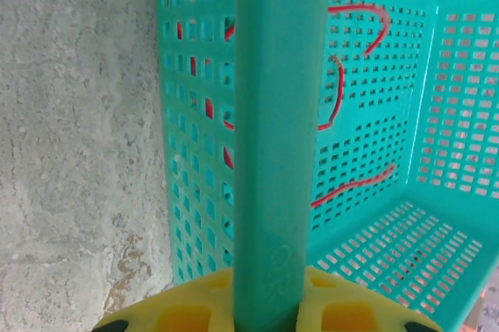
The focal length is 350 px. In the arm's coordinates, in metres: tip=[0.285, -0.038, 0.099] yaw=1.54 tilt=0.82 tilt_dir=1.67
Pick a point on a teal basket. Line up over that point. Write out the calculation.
Teal basket: at (439, 106)
Where the gripper would land: (119, 190)
Offset right in the picture ~ 0.309 m
Offset up in the picture ~ -0.006 m (measured in the arm's xy plane; from this camera angle, the point appears above the landing spot)
Picture right, in the arm's axes = (cos(yaw), sin(yaw)) = (cos(1.54), sin(1.54)) = (0.031, 1.000)
Picture up, in the arm's axes = (-sin(yaw), cos(yaw)) = (-1.000, 0.031)
Move = offset right * picture right + offset up * picture up = 0.309 * (0.031, 1.000) + (-0.006) * (-1.000, 0.031) = (0.016, 0.309) m
Goal = tip + move = (0.285, -0.038) + (0.016, 0.309) = (0.301, 0.271) m
Distance to move = sqrt(0.016**2 + 0.309**2) = 0.309 m
Lined up before the move (within 0.02 m)? 0.309 >= 0.02, so no
